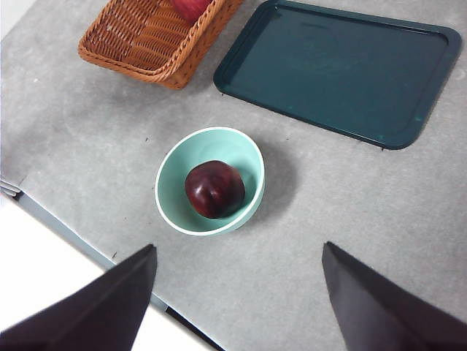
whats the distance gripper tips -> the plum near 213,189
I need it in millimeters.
206 millimetres
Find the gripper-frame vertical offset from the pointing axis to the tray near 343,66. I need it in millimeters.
50 millimetres up
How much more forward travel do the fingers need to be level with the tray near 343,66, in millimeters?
315 millimetres
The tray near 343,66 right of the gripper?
yes
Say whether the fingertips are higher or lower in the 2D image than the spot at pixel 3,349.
higher
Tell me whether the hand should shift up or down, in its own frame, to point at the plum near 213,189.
down
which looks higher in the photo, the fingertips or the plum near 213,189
the plum near 213,189
